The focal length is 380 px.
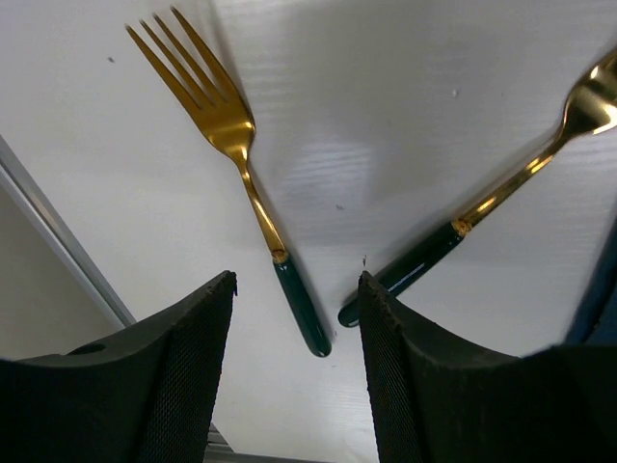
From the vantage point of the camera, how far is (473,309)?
195 mm

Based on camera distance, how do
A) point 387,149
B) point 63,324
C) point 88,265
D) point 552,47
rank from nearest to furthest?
point 552,47
point 387,149
point 88,265
point 63,324

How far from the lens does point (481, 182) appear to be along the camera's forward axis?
0.149 metres

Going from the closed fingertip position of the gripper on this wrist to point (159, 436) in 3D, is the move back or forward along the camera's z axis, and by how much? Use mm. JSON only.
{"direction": "back", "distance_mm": 70}

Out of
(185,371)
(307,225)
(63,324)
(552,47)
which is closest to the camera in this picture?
(185,371)

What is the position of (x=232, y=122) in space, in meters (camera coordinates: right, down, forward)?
(-0.030, -0.044, 0.147)

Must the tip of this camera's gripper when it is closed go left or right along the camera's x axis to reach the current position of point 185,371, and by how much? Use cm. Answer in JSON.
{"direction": "left", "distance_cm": 2.5}

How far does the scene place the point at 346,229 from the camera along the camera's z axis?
175mm

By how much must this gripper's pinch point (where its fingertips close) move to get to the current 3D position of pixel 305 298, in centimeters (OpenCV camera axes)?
(0.4, 1.7, 4.9)

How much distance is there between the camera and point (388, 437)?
0.303 feet

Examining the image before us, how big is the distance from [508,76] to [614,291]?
11.4 cm

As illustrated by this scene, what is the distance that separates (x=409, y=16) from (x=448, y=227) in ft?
0.271

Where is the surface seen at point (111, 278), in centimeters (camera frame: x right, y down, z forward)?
(-12.0, 2.6, 22.8)

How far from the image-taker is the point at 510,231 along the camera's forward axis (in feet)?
0.531

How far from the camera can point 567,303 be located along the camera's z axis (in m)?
0.182

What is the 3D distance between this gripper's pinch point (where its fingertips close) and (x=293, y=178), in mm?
42

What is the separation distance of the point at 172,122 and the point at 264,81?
44 millimetres

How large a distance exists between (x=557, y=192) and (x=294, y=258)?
0.117 metres

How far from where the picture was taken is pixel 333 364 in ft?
0.821

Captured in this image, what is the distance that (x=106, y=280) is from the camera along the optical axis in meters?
0.230

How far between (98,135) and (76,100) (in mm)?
16

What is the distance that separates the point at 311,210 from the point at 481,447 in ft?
0.424

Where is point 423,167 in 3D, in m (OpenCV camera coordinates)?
(0.045, -0.027, 0.149)

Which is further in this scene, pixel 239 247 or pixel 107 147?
pixel 239 247

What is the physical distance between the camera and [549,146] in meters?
0.135

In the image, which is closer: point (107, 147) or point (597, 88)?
point (597, 88)
